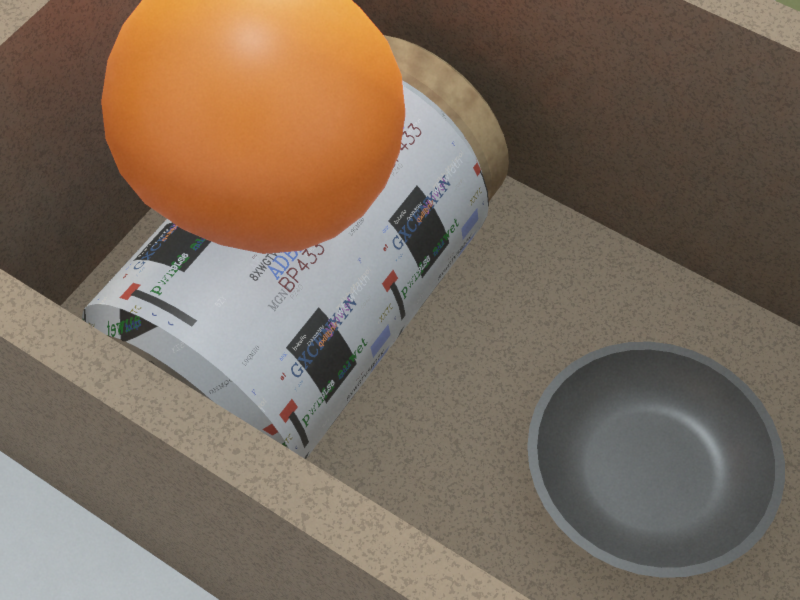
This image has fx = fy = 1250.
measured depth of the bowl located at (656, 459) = 40 cm.
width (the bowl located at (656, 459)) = 8 cm.
